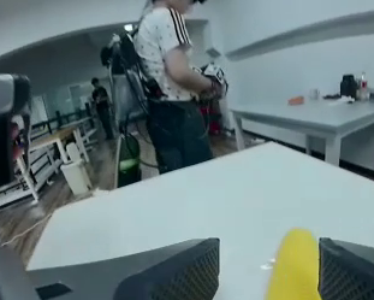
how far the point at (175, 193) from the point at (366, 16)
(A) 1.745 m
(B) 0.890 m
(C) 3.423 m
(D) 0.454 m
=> (A)
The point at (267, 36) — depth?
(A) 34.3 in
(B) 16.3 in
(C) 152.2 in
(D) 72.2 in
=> (D)
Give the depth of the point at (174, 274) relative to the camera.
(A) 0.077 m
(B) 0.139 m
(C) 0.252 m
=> (A)
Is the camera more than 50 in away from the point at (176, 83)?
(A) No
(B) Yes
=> (A)
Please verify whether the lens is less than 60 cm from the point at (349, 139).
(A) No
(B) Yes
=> (A)
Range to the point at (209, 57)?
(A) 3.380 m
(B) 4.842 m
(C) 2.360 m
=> (A)
